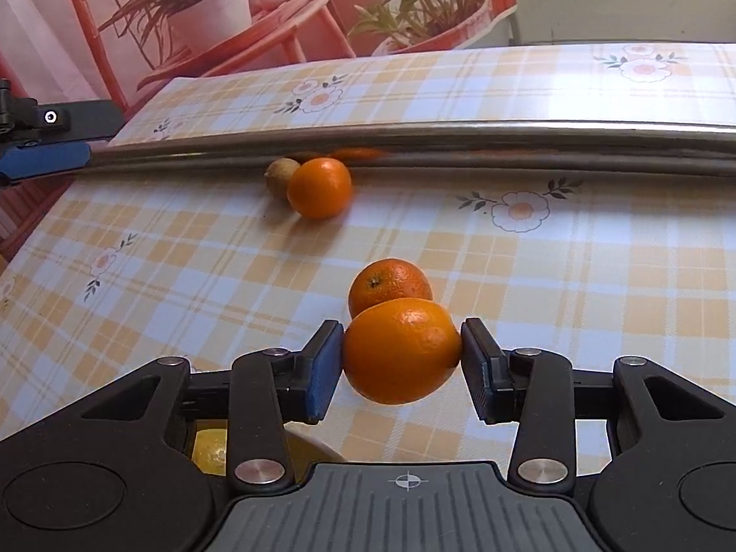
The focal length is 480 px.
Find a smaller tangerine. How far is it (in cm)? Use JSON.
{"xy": [319, 193], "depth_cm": 27.6}
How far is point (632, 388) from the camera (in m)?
0.077
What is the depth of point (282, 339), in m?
0.237
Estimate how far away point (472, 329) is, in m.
0.122
